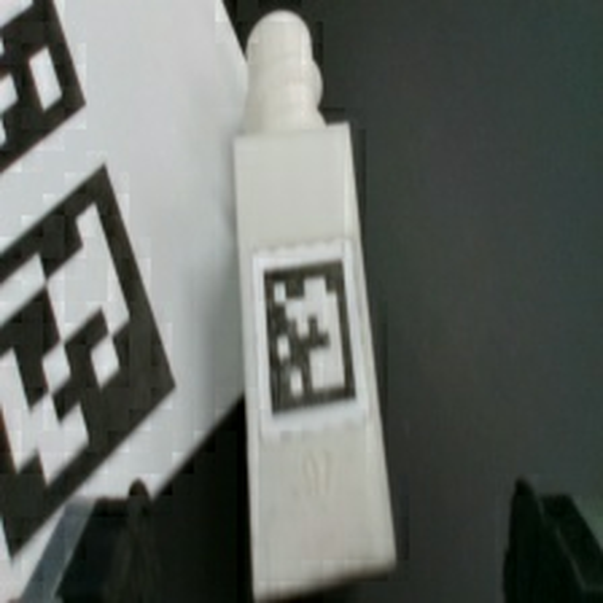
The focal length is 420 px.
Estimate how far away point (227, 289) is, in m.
0.132
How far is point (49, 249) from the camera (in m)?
0.130
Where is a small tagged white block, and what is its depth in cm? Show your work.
Location: (318, 491)
Endpoints: (244, 306), (365, 301)
Size in the image = sqrt((365 - 244)**2 + (306 - 301)**2) = 121 px
Real size ~ 2.9 cm
Depth = focal length * real size / size in the image = 420 * 2.9 / 121 = 10.1 cm
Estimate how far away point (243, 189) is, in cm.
10.7
